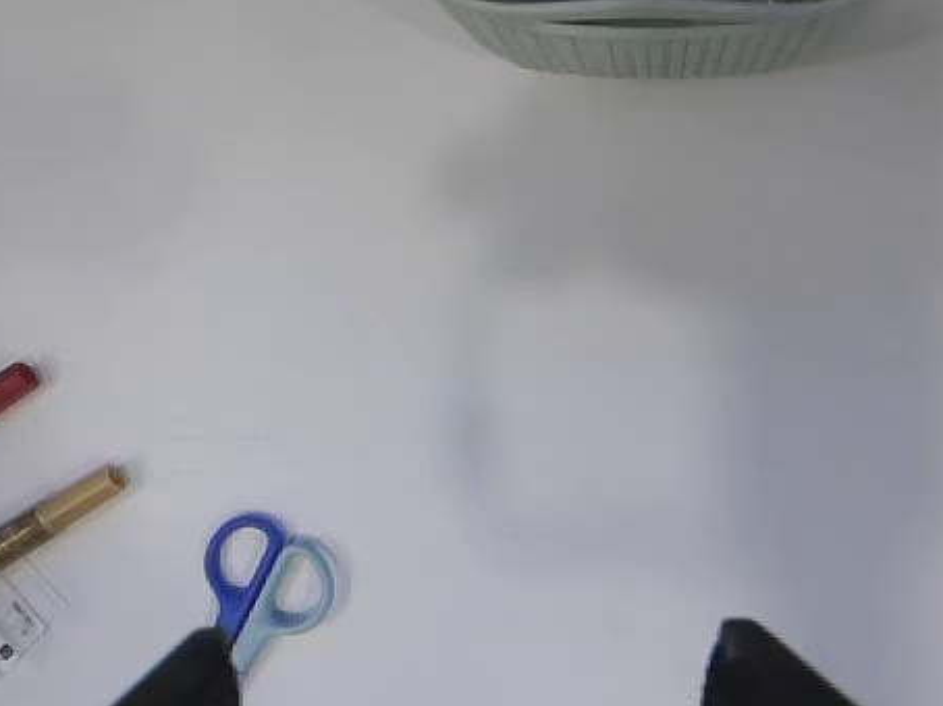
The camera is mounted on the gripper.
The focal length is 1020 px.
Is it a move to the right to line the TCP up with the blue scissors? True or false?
false

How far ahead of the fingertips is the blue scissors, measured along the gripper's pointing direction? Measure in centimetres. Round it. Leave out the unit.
22

